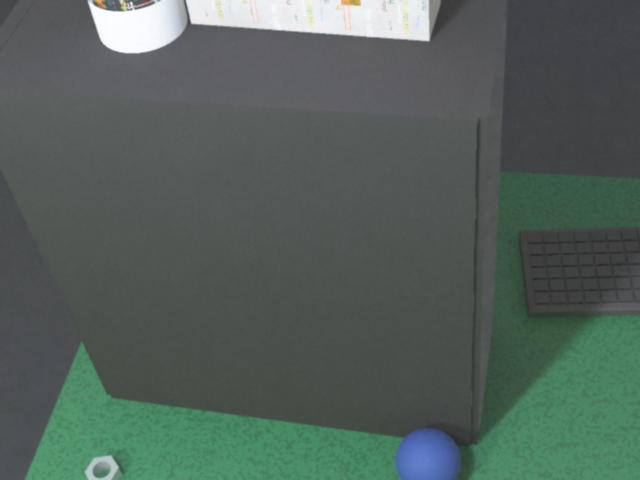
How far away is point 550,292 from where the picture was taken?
3.820 ft

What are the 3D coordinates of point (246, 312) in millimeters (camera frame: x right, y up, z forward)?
(-71, -70, 957)

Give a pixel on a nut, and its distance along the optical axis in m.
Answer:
(103, 465), 1.075 m

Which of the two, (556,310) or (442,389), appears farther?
(556,310)

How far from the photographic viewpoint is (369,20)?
783 millimetres

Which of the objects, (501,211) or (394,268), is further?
(501,211)

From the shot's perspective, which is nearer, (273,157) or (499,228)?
(273,157)

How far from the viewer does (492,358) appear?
3.697ft

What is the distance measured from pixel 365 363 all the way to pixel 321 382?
0.218ft

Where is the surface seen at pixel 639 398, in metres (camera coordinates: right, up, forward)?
(0.347, -0.172, 1.073)

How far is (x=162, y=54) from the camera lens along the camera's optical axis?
808 mm

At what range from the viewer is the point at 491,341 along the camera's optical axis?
3.749ft

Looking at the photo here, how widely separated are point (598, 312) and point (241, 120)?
0.567 m

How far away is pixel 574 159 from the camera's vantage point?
231.6 centimetres

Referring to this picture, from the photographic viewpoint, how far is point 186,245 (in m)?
0.899

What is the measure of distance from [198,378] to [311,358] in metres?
0.148

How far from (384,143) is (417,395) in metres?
0.344

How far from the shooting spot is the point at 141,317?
3.293 ft
